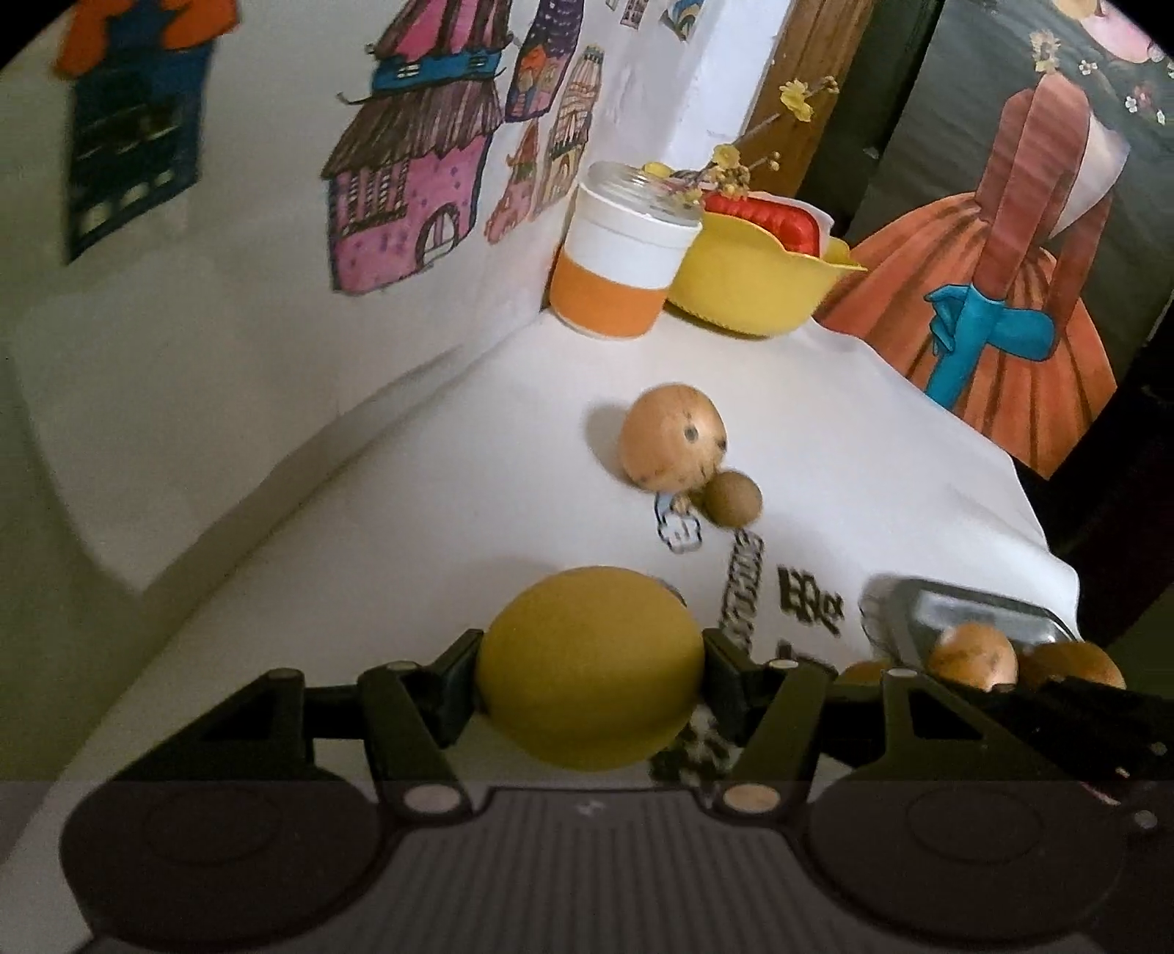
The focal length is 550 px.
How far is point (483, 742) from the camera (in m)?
0.150
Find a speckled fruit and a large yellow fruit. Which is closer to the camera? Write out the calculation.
Speckled fruit: pixel (674, 432), depth ≈ 23.2 cm
Large yellow fruit: pixel (588, 667), depth ≈ 12.1 cm
Comparison: 12.1 < 23.2
Closer: large yellow fruit
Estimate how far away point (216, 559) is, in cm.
14.8
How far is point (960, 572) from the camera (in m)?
0.295
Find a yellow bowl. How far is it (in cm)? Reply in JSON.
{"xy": [739, 279], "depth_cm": 37.1}
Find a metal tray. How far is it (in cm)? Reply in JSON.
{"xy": [919, 610], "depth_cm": 23.9}
